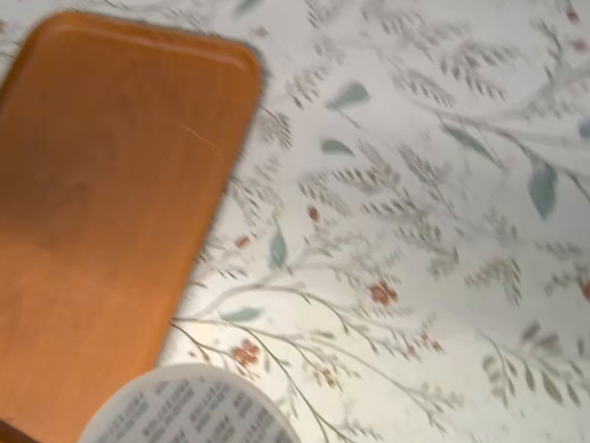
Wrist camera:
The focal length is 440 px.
Relative to the camera, the point at (328, 396) sits at a depth of 261 mm.
Going straight from the point at (520, 182) to the point at (294, 195) covers 134 mm.
The segment joining the point at (386, 361) and the point at (328, 396) has a length of 38 mm.
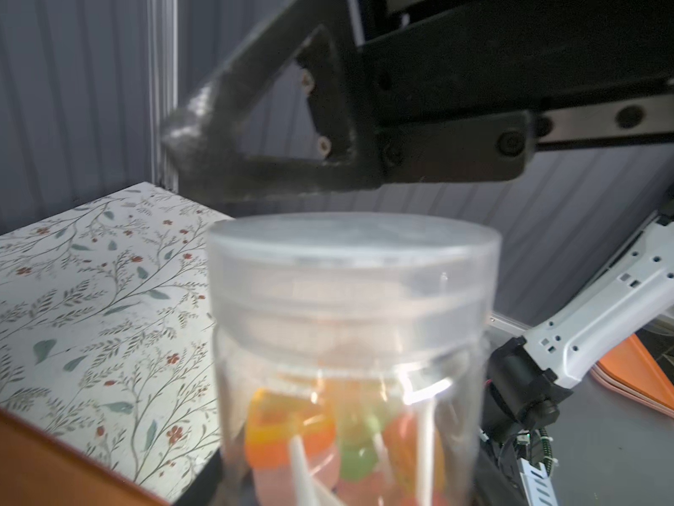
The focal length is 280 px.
Relative to the camera, the point at (601, 343) sits at a depth of 304 mm.
Going straight from the point at (110, 292) to the point at (80, 486) covers 236 mm.
The segment joining the point at (361, 460) and the point at (601, 343) has a length of 379 mm.
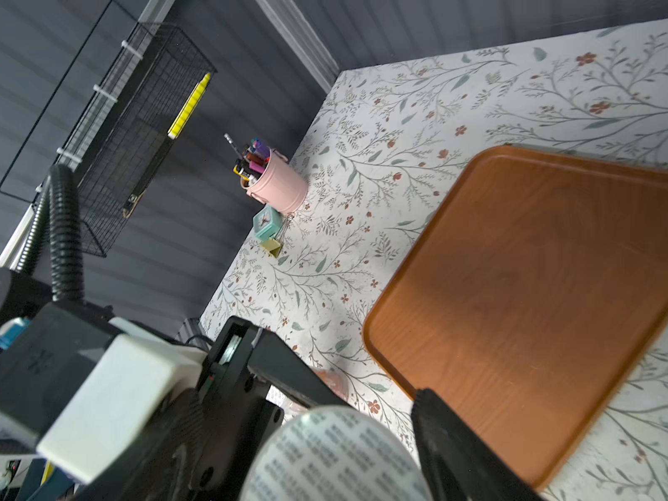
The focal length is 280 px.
Relative to the camera, the point at (602, 418) sits at a depth of 252 mm.
Going straight from the point at (458, 98) to the point at (603, 253) covers 290 mm.
The segment joining the point at (162, 166) and the point at (379, 102) has a length of 481 mm.
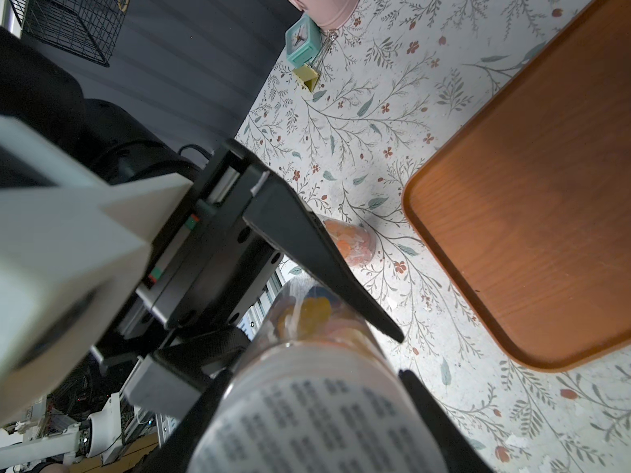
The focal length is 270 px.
Relative to the camera, the point at (53, 148) sits at a depth of 72 mm.
Going straight from the point at (427, 232) to the point at (236, 185) covers 265 mm.
The segment joining the point at (376, 32) and the point at (482, 90) has a length of 199 mm.
